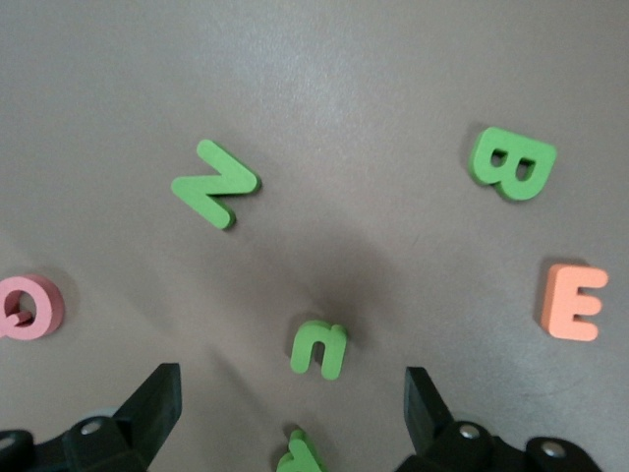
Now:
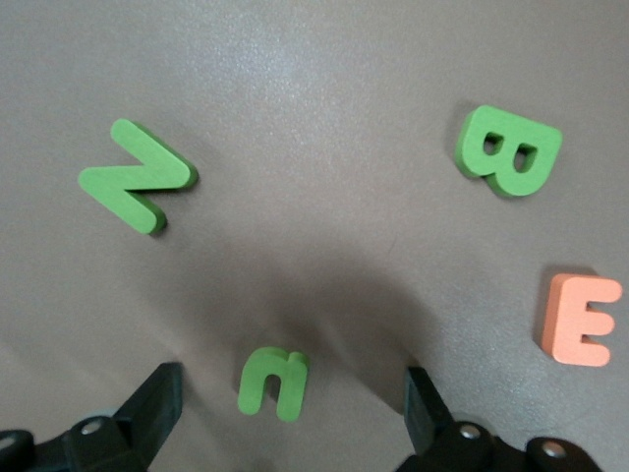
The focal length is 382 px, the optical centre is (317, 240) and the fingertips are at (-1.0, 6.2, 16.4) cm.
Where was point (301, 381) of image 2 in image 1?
[341, 347]
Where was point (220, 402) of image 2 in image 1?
[275, 364]
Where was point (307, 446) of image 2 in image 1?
[344, 402]
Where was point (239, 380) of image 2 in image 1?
[291, 346]
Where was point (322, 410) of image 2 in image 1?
[358, 371]
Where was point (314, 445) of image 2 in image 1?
[351, 401]
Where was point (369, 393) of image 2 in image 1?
[396, 359]
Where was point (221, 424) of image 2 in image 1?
[276, 382]
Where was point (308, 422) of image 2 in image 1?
[346, 381]
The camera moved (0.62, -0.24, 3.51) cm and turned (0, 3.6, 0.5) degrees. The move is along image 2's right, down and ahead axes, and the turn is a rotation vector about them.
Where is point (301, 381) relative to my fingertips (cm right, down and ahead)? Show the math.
In image 1: (341, 347)
Lens distortion: small
Corrected for the turn = (341, 347) rotated by (0, -3.6, -0.5) degrees = (318, 347)
Shift in y = 347 - 381 = -34 px
Pixels from centre = 347 - 240 = 107 px
Depth = (focal length · move down - pixels from centre · move ahead) / shift = (382 · (-0.24) - 107 · 3.51) / (-34) = (-91.68 - 375.57) / (-34) = -467.25 / (-34) = 13.7 cm
Right of the camera = (x - centre x) · depth / focal length = (301 - 317) · 13.7 / 382 = -0.6 cm
Down from the camera = (y - centre y) · depth / focal length = (381 - 240) · 13.7 / 382 = 5.1 cm
From the fingertips = (right, down, depth) - fingertips = (-0.6, 5.1, 13.7) - (-1.0, 6.2, 16.4) = (0.4, -1.1, -2.7) cm
Would the fingertips close on that exact spot? maybe
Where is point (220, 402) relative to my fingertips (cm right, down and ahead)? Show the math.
In image 1: (275, 364)
Lens distortion: small
Corrected for the turn = (275, 364) rotated by (0, -3.6, -0.5) degrees = (252, 366)
Shift in y = 366 - 402 = -36 px
Pixels from centre = 366 - 240 = 126 px
Depth = (focal length · move down - pixels from centre · move ahead) / shift = (382 · (-0.24) - 126 · 3.51) / (-36) = (-91.68 - 442.26) / (-36) = -533.94 / (-36) = 14.8 cm
Right of the camera = (x - centre x) · depth / focal length = (220 - 317) · 14.8 / 382 = -3.8 cm
Down from the camera = (y - centre y) · depth / focal length = (402 - 240) · 14.8 / 382 = 6.3 cm
From the fingertips = (right, down, depth) - fingertips = (-3.8, 6.3, 14.8) - (-1.0, 6.2, 16.4) = (-2.8, 0.1, -1.6) cm
Would the fingertips close on that exact spot? maybe
